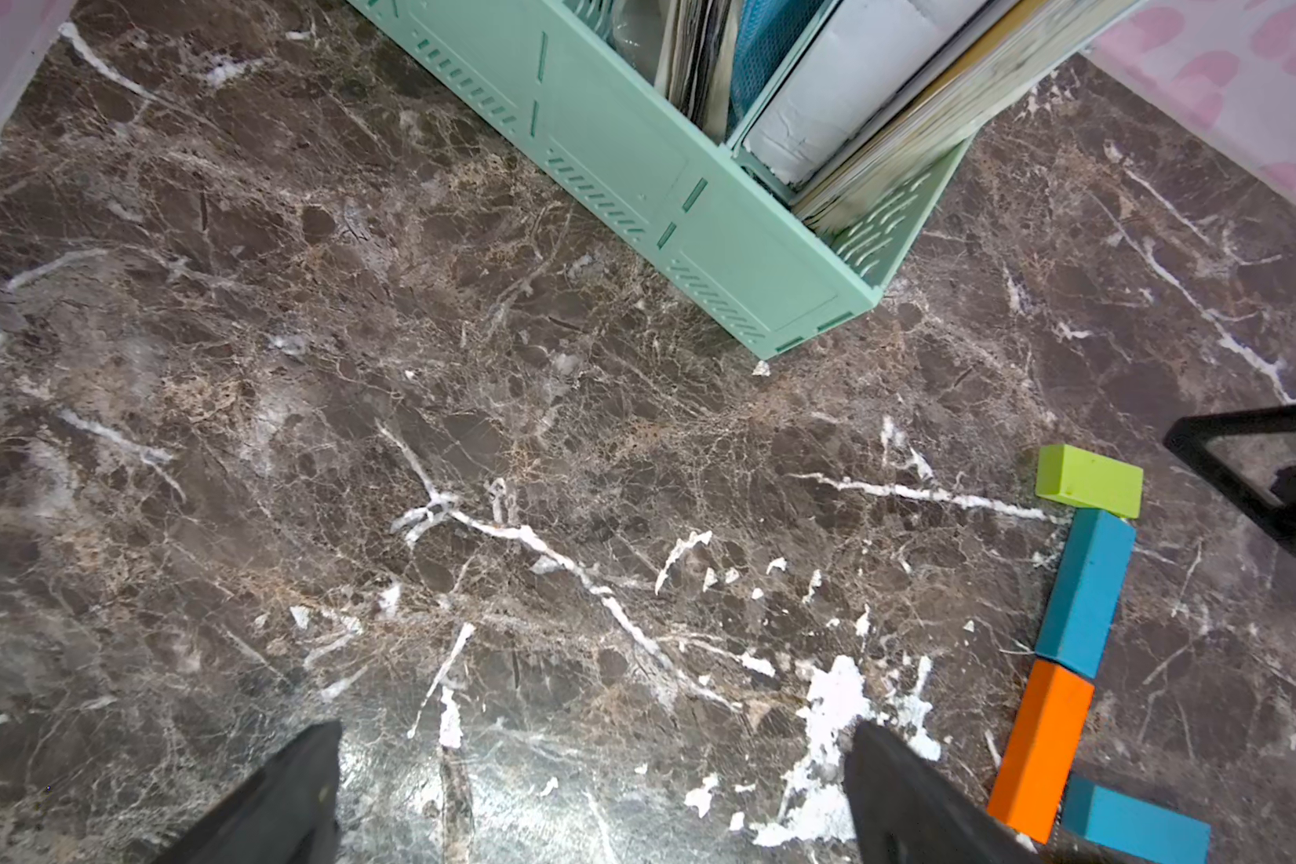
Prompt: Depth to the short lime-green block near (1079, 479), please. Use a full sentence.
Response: In this image, the depth of the short lime-green block near (1079, 479) is roughly 12.3 in.

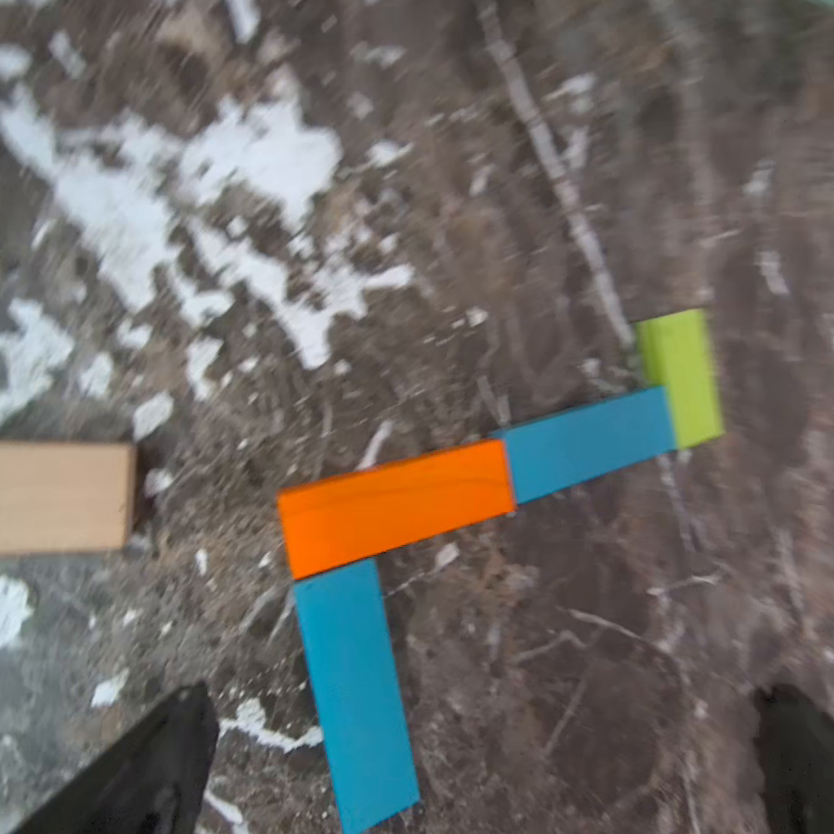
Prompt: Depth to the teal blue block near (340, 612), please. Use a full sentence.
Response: In this image, the depth of the teal blue block near (340, 612) is roughly 7.9 in.

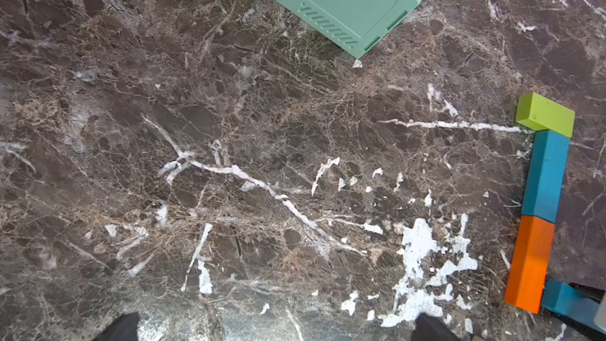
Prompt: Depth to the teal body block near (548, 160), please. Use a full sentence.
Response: In this image, the depth of the teal body block near (548, 160) is roughly 12.0 in.

